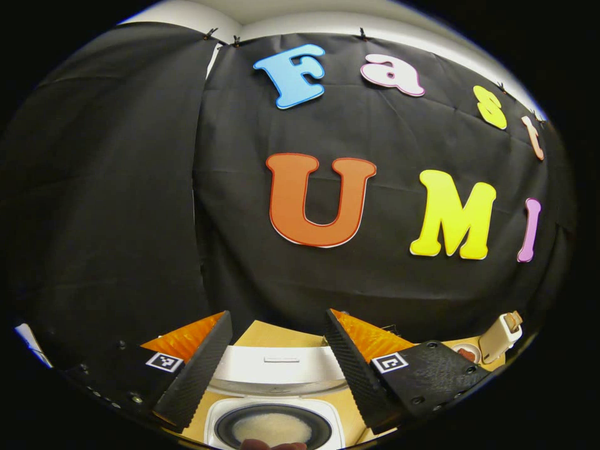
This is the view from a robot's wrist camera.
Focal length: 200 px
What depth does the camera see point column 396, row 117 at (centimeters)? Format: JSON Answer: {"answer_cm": 49.8}
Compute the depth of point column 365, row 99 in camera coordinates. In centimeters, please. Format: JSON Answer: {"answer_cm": 50.5}
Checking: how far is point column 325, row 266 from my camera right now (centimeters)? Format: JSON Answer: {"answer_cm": 61.2}
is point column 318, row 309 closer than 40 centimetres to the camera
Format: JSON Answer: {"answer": false}
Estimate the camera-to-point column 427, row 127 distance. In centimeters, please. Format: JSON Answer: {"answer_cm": 47.9}
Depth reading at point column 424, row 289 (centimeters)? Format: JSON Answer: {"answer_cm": 54.9}
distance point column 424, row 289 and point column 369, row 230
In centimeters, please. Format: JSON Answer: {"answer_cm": 31.5}
